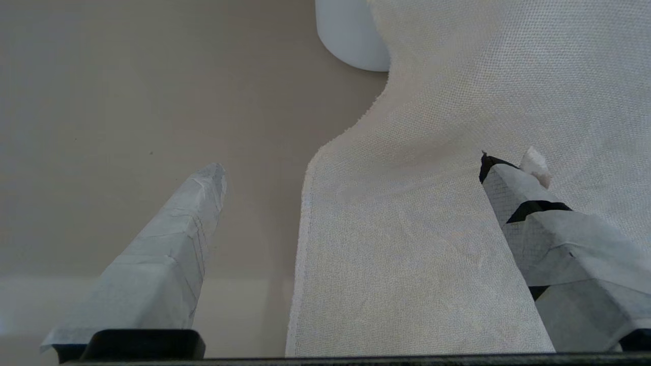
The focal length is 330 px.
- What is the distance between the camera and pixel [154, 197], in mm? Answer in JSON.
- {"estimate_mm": 335}
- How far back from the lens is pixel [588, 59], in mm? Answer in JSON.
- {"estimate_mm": 206}
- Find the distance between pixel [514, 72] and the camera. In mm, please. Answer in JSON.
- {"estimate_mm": 208}
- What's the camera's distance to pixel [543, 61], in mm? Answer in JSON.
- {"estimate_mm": 207}
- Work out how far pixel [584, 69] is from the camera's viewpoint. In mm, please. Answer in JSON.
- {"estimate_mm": 210}
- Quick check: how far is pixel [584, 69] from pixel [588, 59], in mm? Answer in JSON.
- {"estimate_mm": 6}
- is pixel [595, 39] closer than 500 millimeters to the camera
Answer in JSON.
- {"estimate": true}
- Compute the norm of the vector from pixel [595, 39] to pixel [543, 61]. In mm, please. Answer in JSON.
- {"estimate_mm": 31}
